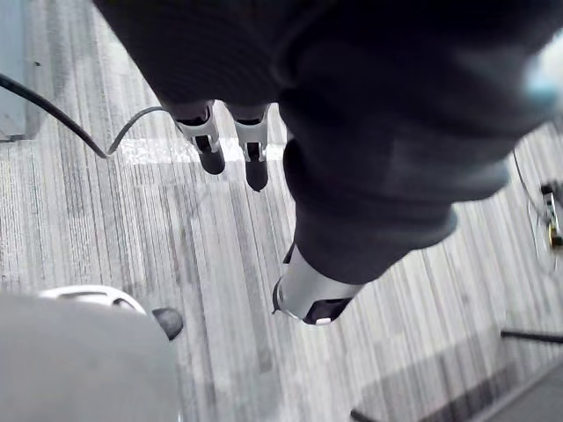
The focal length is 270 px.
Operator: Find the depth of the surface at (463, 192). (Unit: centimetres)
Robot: 6 centimetres
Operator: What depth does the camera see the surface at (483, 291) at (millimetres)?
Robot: 941 millimetres
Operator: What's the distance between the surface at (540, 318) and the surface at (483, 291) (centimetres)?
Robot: 34 centimetres
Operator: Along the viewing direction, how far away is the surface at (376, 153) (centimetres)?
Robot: 6 centimetres
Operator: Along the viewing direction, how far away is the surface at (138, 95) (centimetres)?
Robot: 57 centimetres
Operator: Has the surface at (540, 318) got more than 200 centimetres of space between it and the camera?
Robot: No
